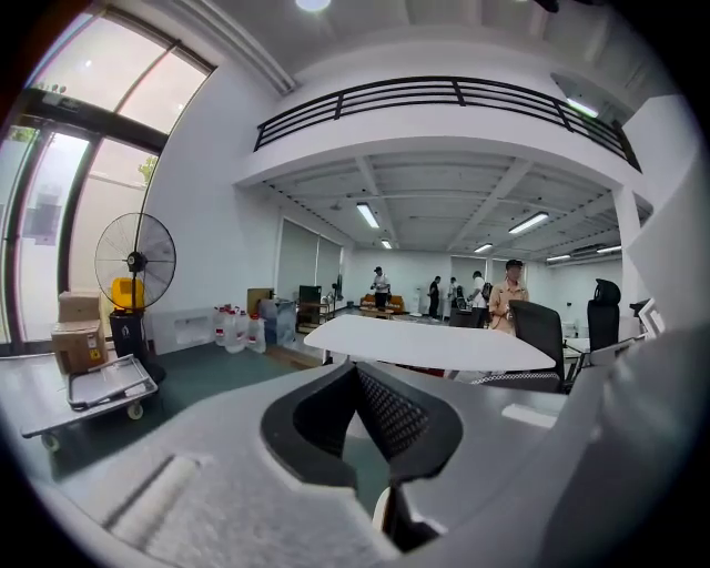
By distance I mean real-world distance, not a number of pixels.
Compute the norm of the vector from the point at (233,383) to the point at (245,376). around 0.16 meters
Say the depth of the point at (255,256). around 2.80 meters
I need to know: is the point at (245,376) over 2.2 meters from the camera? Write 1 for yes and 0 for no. 0
